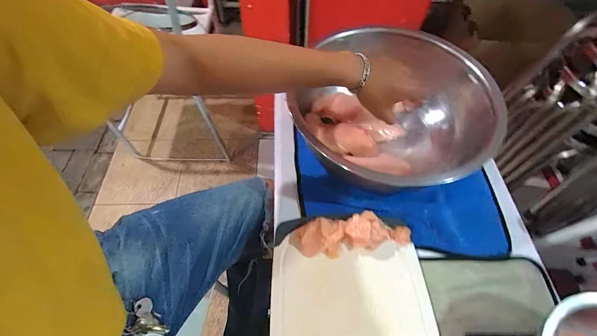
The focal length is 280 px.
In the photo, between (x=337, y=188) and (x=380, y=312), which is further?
(x=337, y=188)

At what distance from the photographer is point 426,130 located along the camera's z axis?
1.876 ft

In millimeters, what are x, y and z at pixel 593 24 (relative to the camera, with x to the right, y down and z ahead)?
(623, -302, 601)

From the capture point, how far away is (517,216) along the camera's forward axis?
1.710ft

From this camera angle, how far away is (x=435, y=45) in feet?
1.800

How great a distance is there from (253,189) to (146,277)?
0.233 metres

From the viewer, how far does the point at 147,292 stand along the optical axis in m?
0.414

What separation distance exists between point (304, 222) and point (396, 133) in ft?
0.925

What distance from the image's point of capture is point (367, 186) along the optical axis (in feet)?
1.671

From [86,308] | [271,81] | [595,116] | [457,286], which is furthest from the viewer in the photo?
[595,116]

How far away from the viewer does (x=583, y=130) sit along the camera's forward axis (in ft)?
2.060

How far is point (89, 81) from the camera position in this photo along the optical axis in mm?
248

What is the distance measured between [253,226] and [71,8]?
0.408 metres

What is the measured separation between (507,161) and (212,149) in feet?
3.297

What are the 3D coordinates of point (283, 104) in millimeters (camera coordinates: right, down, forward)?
(-35, -148, 660)

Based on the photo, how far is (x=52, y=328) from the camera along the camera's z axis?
10.61 inches

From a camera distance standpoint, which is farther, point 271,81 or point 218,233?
point 218,233

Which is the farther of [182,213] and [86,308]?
[182,213]

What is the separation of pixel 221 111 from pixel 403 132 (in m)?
0.920

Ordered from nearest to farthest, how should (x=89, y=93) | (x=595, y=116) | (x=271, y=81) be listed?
(x=89, y=93) < (x=271, y=81) < (x=595, y=116)

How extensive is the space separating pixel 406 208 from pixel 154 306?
42.8cm

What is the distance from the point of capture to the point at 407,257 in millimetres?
455

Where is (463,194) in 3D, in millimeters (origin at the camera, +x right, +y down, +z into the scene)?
(294, 46, 507)
